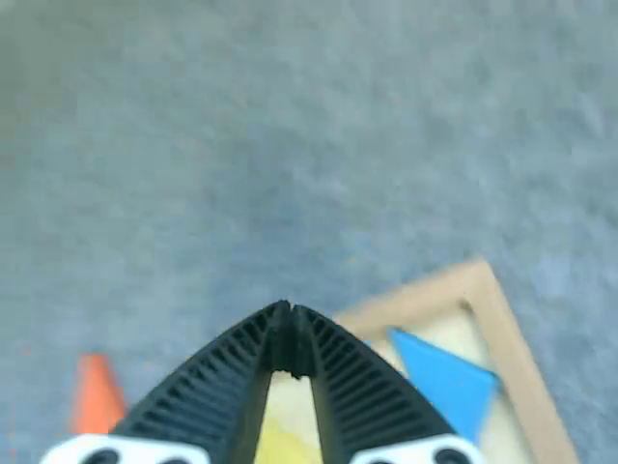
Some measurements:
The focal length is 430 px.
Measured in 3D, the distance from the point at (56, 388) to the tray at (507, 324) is 22.5 cm.
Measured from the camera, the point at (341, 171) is 16.7 cm away.
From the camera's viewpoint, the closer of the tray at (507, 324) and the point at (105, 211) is the tray at (507, 324).
